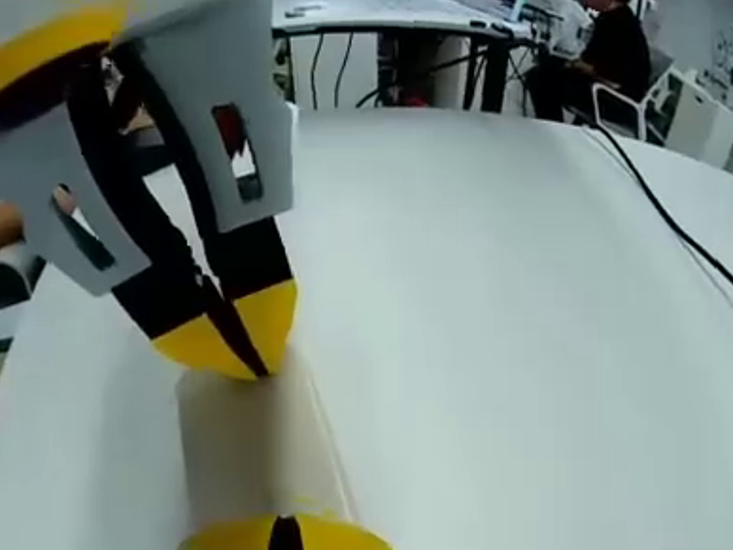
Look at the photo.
Q1. nearer the camera? the surface at x=123, y=244 or the surface at x=401, y=235
A1. surface at x=123, y=244

Q2. Relative to the camera, is the surface at x=546, y=188 nearer than the surface at x=429, y=216?
A2. No

Q3. Estimate the camera's range to the surface at x=626, y=314. Report lengths in cm. No need to be exact. Number only.
A3. 23

Q4. Are the camera and the surface at x=48, y=244 separated by more than 7 cm?
A4. Yes

